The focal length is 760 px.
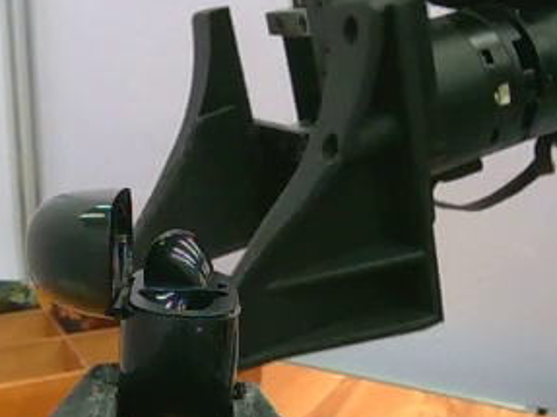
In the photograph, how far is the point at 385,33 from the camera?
21.7 centimetres

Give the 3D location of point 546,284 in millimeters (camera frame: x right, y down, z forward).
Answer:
(262, 77, 783)

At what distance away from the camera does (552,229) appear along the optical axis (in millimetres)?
772

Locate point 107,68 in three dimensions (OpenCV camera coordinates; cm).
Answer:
(-20.7, -16.7, 91.9)

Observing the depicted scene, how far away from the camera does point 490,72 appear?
281 millimetres

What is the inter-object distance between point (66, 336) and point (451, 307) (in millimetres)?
402

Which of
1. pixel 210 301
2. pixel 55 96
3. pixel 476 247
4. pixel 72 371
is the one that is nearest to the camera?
pixel 210 301

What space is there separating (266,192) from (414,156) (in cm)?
12.0

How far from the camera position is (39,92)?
96.1 cm

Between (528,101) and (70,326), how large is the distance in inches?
21.87

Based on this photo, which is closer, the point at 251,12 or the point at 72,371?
the point at 72,371

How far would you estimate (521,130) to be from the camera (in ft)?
0.968

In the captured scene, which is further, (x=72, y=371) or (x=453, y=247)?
(x=453, y=247)

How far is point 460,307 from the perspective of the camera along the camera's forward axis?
0.819 meters

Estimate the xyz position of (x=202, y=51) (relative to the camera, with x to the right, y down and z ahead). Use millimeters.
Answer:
(-32, -64, 321)

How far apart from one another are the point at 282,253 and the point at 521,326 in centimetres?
62.7

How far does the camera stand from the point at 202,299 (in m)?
0.124

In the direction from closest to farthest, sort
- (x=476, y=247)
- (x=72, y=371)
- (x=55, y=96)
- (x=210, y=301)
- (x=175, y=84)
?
(x=210, y=301) < (x=72, y=371) < (x=476, y=247) < (x=175, y=84) < (x=55, y=96)

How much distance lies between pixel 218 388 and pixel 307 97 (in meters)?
0.208

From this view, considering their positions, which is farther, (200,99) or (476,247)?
(476,247)

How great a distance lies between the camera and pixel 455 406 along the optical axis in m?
0.722

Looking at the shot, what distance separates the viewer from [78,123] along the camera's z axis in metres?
0.949

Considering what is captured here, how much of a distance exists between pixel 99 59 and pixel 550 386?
2.048 ft
